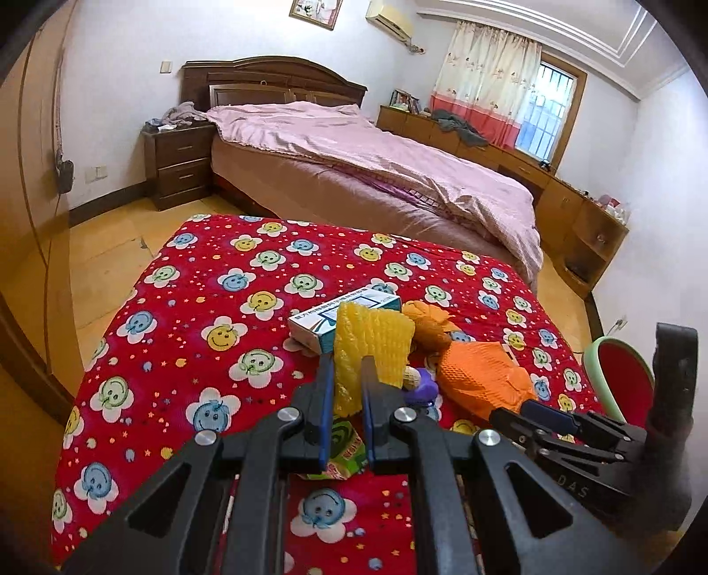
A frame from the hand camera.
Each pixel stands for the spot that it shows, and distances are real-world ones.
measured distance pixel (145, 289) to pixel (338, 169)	97 centimetres
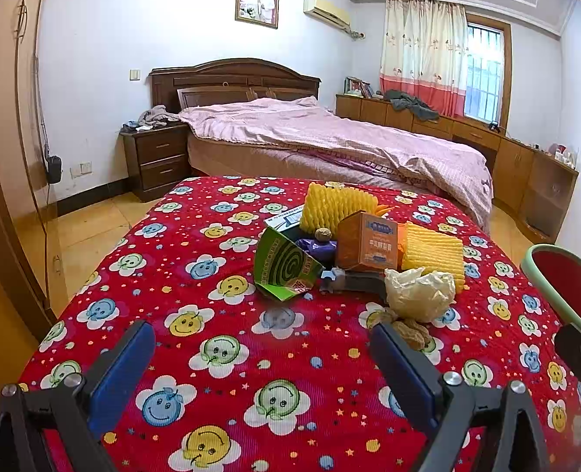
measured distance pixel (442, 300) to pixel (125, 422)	24 centimetres
